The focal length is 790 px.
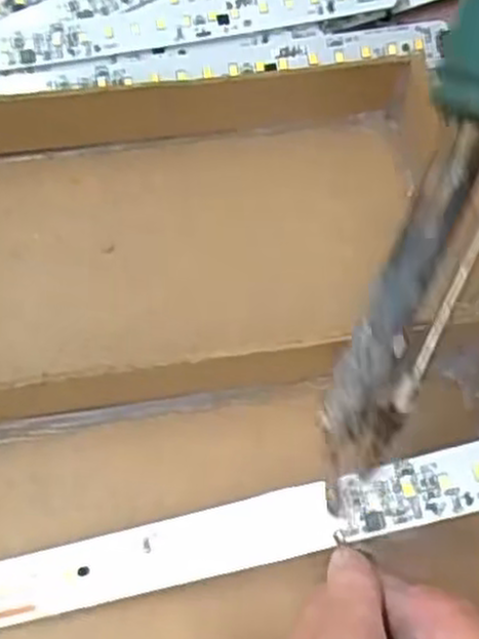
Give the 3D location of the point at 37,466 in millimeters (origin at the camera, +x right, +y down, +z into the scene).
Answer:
(-64, 46, 255)

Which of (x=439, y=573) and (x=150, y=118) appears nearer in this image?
(x=439, y=573)

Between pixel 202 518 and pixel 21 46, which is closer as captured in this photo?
pixel 202 518

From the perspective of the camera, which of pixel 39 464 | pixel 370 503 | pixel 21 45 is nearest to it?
pixel 370 503

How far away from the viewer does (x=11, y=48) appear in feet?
0.935

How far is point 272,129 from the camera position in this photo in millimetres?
305

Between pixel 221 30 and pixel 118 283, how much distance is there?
0.104 metres

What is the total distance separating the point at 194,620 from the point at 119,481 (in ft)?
0.150

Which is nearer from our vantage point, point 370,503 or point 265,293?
point 370,503

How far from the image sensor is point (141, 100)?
0.917ft

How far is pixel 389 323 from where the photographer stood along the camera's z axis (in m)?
0.193

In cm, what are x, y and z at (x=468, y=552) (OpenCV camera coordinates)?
(6.8, 6.9, 24.6)

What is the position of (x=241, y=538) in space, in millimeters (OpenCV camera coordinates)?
(0, 61, 231)

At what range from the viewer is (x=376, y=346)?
0.194m

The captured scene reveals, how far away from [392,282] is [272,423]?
8.4 cm

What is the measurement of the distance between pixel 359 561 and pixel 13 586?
100 millimetres

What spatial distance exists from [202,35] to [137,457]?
0.513 ft

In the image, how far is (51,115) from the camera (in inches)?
11.04

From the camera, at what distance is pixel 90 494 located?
25.2 cm

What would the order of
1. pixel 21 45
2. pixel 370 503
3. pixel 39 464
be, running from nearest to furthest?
1. pixel 370 503
2. pixel 39 464
3. pixel 21 45

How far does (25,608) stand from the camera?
23.3cm

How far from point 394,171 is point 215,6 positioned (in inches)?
3.68

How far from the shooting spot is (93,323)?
0.274 metres
